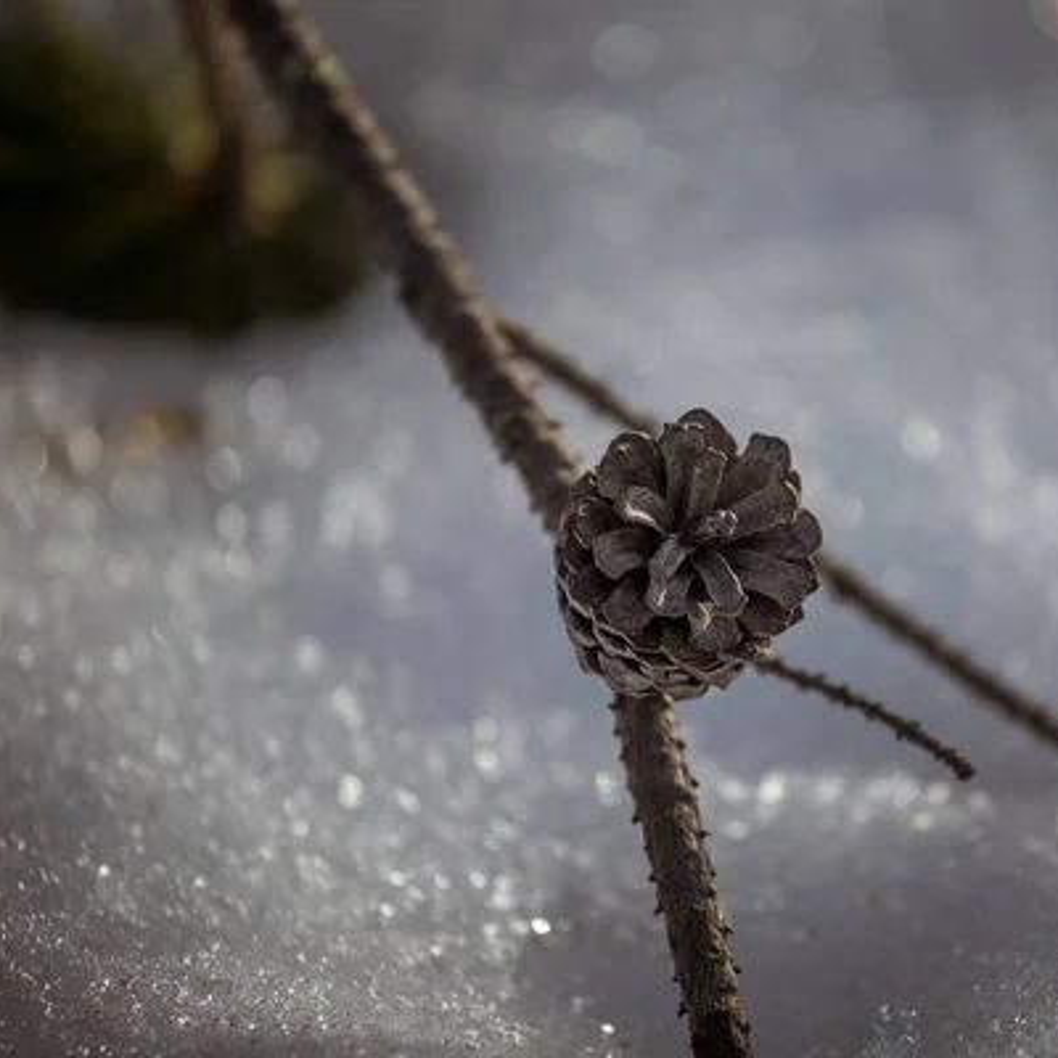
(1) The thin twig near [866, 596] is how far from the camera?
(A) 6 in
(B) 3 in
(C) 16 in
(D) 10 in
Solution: C
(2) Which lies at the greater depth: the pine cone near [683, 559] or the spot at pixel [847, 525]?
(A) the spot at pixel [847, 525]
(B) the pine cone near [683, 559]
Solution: A
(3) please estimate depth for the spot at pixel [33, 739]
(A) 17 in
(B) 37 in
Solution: A
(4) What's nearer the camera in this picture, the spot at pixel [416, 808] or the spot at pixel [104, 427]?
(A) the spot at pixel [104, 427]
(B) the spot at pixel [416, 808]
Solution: B
